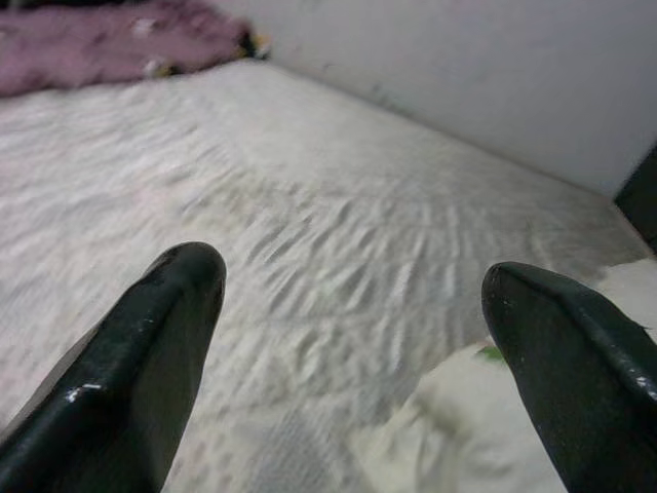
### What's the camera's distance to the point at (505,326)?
roughly 9.3 cm

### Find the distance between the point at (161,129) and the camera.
roughly 79.4 cm

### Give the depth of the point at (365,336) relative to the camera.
roughly 50.8 cm

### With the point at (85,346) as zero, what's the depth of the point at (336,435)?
roughly 33.1 cm

